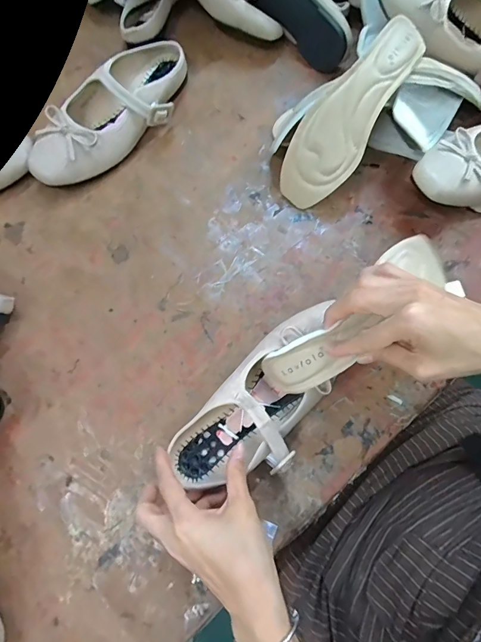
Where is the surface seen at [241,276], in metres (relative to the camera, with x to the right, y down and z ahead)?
(0.001, -0.053, 0.432)

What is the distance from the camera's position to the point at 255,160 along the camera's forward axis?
47.1 cm

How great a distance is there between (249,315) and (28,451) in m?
0.278

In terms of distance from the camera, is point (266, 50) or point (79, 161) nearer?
point (79, 161)

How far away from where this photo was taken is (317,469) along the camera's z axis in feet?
1.252

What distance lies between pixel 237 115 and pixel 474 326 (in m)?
0.392

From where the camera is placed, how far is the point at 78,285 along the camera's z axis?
432 millimetres

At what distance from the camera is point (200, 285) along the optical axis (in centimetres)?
43.4

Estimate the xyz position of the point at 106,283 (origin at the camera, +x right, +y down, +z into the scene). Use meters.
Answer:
(-0.158, -0.044, 0.432)

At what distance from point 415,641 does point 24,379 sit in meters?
0.449

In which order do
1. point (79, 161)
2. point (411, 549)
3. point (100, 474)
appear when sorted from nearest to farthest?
point (411, 549), point (100, 474), point (79, 161)

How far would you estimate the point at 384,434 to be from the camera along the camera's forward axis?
38.9 cm

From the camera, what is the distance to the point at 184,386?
1.327ft

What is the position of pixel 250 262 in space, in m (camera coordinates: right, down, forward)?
(0.012, -0.069, 0.437)

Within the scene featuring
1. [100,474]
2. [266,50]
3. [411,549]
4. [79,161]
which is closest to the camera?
[411,549]

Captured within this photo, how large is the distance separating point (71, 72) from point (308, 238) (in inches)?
16.04

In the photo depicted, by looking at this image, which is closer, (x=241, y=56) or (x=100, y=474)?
(x=100, y=474)

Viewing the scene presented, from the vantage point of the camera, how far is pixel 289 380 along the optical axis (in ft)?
1.181

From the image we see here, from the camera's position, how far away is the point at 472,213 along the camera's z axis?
44.4 cm

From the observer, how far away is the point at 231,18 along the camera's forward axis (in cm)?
47.0

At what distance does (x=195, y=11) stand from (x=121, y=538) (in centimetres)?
67.1

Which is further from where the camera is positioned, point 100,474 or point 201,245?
point 201,245

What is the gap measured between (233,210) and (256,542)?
352 millimetres
